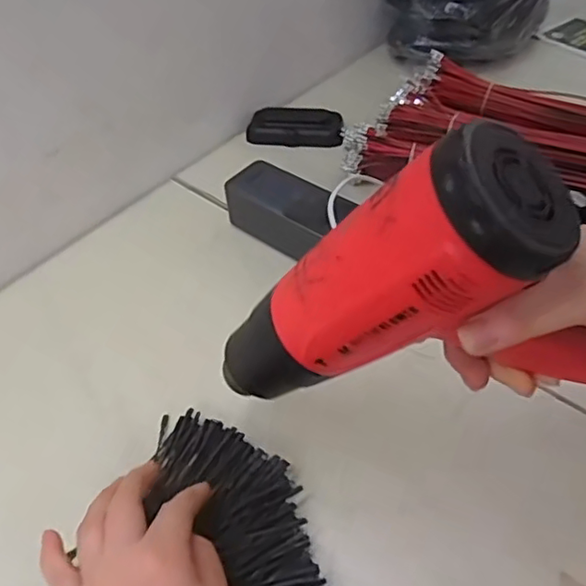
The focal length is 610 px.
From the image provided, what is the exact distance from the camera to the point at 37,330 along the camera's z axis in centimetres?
51.2

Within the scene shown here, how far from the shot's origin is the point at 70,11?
512 millimetres

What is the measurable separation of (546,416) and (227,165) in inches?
15.81

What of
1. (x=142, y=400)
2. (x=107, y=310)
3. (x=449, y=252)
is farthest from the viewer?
(x=107, y=310)

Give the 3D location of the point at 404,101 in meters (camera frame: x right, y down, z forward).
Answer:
(0.117, -0.202, 0.633)

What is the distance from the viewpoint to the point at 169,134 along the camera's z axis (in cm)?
64.0

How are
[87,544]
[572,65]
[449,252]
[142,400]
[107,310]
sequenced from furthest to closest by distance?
[572,65] > [107,310] > [142,400] > [87,544] > [449,252]

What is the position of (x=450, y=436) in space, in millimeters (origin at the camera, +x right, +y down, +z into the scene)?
(108, 98, 430)

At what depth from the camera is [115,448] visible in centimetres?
46.1

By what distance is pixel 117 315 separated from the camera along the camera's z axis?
1.792ft

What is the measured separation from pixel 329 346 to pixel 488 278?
3.77 inches

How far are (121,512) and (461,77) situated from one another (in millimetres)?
523

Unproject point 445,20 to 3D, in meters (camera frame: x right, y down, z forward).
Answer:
(0.176, -0.315, 0.691)

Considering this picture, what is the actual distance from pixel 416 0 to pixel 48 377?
1.885ft

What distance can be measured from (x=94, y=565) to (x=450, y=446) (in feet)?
0.780

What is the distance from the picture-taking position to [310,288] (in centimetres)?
30.7

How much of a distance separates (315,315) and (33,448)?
0.268m

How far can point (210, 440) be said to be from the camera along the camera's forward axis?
1.425ft

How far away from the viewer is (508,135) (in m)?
0.263

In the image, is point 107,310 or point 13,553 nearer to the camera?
point 13,553

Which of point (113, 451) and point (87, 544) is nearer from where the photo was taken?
point (87, 544)

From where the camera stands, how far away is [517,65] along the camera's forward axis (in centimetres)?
74.0

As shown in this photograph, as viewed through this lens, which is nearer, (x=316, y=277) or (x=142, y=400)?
(x=316, y=277)
